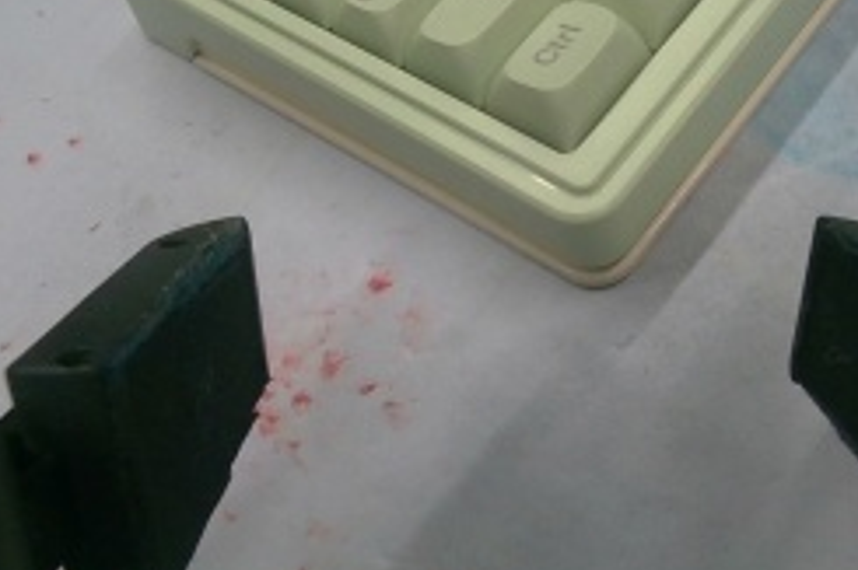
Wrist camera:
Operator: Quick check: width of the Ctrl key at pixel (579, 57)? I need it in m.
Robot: 0.022 meters.
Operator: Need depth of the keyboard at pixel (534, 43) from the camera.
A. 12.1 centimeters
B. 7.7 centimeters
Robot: A.
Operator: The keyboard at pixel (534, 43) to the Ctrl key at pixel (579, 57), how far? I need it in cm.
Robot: 0.9 centimeters.
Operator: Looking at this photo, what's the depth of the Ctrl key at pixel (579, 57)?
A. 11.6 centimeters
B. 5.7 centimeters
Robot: A.
